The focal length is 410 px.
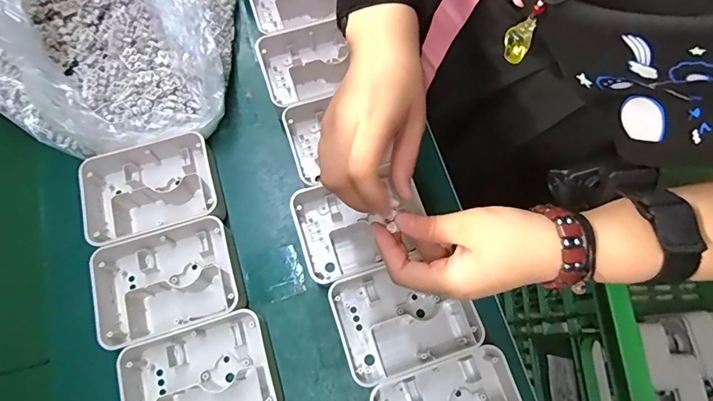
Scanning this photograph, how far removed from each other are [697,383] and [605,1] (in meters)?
0.651

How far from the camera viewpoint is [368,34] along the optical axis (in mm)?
279

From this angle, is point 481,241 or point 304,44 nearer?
point 481,241

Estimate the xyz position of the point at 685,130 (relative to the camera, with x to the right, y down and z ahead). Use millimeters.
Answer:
(169, -36, 213)

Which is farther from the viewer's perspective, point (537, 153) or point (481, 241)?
point (537, 153)

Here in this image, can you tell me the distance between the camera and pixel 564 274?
0.241 m

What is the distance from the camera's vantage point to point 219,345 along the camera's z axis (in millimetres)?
402

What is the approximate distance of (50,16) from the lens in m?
0.487

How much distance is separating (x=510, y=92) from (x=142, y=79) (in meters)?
0.392

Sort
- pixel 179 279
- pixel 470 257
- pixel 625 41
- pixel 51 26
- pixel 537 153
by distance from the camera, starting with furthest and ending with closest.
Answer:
pixel 51 26, pixel 179 279, pixel 537 153, pixel 470 257, pixel 625 41

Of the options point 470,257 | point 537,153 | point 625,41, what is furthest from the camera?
point 537,153

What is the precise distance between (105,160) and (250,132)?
15.3 cm

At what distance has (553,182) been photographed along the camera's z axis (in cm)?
30.8

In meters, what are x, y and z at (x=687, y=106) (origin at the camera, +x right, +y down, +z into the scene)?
(0.168, -0.048, 0.211)

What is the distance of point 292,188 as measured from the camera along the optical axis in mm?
466

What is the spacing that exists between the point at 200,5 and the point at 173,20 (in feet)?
0.189

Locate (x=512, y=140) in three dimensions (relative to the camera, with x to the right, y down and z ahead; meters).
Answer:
(0.142, -0.055, 0.376)

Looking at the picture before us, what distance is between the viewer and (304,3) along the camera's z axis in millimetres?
505

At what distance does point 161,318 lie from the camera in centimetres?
40.9

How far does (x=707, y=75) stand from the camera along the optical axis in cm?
18.0

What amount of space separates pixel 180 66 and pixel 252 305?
0.901ft

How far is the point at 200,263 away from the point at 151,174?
12.0cm

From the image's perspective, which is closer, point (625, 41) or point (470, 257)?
point (625, 41)
